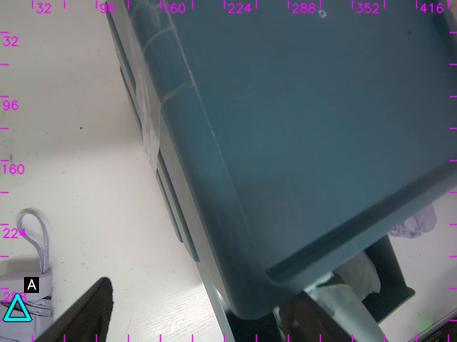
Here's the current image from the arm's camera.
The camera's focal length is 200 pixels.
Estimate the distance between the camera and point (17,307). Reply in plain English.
Looks like 0.219 m.

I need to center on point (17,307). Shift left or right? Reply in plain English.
For point (17,307), it's left.

